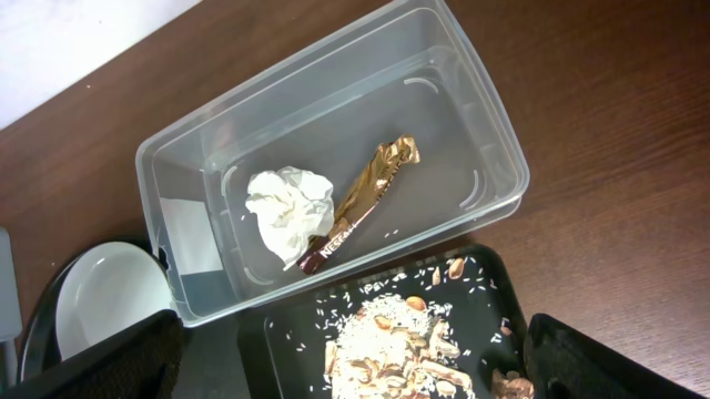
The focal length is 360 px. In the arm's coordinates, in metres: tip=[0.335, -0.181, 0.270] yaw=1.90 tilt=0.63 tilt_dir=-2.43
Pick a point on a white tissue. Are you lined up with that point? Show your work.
White tissue: pixel (290, 201)
Spot straight below the gripper: (426, 273)
Gap right in the image ≈ -0.126 m
Gap up in the image ≈ 0.070 m
Image right, in the arm's axes = (cos(yaw), sin(yaw)) = (cos(1.90), sin(1.90)) = (-0.323, 0.946)
Image up, in the arm's axes = (-sin(yaw), cos(yaw)) = (-0.946, -0.323)
Move = gap right × image right + gap up × image up = -0.126 × (-0.323, 0.946) + 0.070 × (-0.946, -0.323) = (-0.026, -0.142) m
Goal = tip + move = (0.335, -0.181) + (-0.026, -0.142) = (0.309, -0.323) m
Distance to move = √((-0.026)² + (-0.142)²) = 0.144 m
Lined up (within 0.02 m)? 0.144 ≥ 0.02, so no
